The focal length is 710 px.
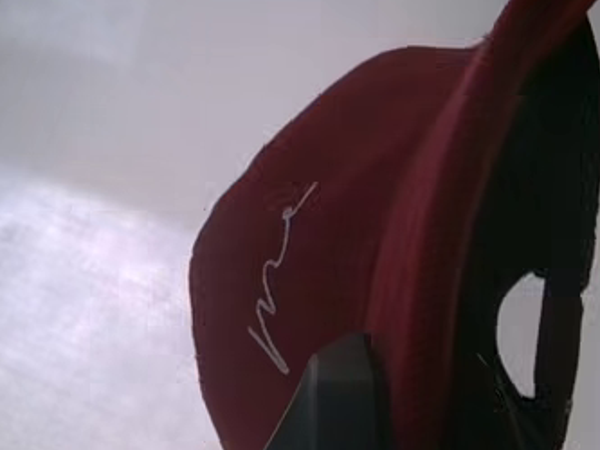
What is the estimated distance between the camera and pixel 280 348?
0.153m

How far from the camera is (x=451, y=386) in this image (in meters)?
0.071

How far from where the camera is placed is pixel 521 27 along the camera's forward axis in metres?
0.074

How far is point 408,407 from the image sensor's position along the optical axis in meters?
0.070

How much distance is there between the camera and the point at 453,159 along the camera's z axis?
0.075 metres

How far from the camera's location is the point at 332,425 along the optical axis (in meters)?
0.068

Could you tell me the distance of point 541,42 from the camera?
0.074m
